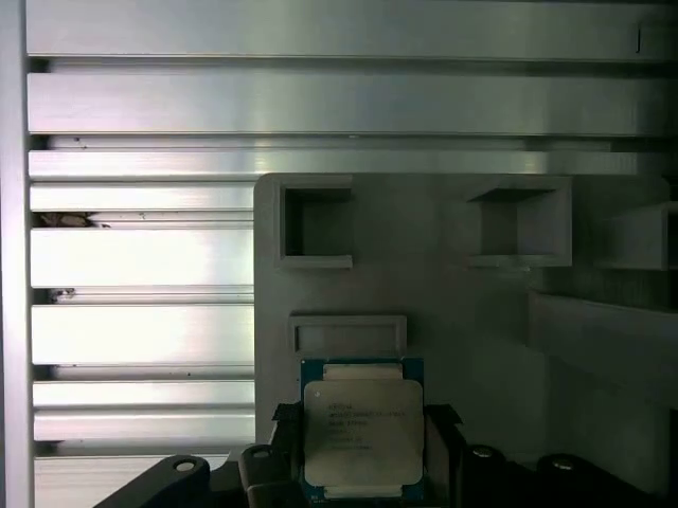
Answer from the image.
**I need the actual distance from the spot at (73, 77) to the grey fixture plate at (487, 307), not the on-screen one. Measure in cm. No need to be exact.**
Roughly 24cm

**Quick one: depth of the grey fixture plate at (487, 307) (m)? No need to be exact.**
Roughly 0.21m

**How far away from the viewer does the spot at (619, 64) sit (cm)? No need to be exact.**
Roughly 22cm

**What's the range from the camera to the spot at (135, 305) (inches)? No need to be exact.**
Roughly 8in

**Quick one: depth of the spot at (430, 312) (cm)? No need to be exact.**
Roughly 21cm

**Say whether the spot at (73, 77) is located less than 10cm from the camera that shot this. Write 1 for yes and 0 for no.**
0

